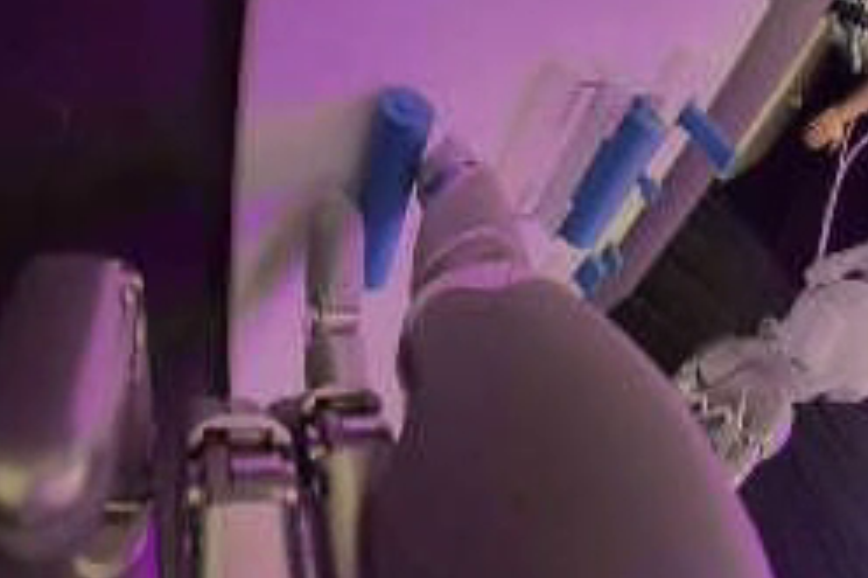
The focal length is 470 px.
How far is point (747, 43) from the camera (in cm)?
29.0
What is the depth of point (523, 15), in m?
0.12
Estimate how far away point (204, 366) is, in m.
0.14
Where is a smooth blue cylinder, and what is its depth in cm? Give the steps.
Pixel: (621, 159)
Opposite edges: (568, 240), (655, 109)
Size in the image = √((655 − 568)² + (240 − 109)²) = 157 px
Actual size ≈ 6.2 cm
Depth = focal length × actual size ÷ size in the image = 470 × 6.2 ÷ 157 = 18.6 cm
